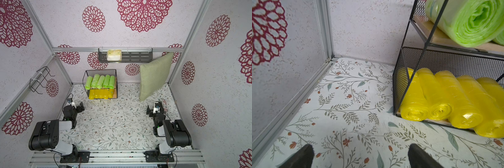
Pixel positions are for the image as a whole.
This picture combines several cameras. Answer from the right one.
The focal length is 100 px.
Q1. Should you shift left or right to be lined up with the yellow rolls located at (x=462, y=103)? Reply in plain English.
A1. In the photo, the yellow rolls located at (x=462, y=103) are found to the right of the gripper.

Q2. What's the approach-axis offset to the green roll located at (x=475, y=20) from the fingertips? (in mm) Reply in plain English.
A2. The fingertips would draw level with the green roll located at (x=475, y=20) after a forward move of 65 millimetres.

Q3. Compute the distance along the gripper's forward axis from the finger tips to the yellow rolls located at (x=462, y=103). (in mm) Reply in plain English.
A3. In the pointing direction, the distance still to close between the jaws and the yellow rolls located at (x=462, y=103) is 106 millimetres.

